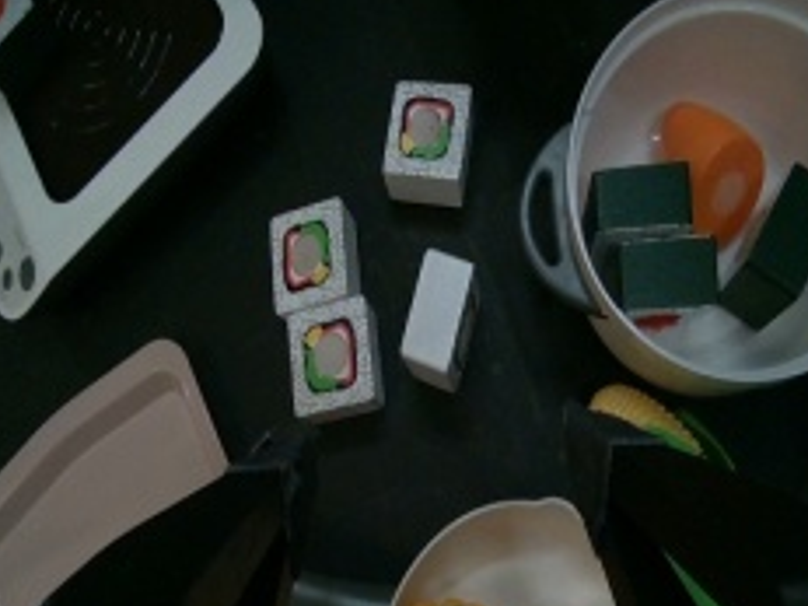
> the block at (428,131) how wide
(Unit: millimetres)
36 mm
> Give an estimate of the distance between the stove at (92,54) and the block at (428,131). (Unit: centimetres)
18.3 cm
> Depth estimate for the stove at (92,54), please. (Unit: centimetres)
28.5 cm
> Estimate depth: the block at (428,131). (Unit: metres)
0.252 m
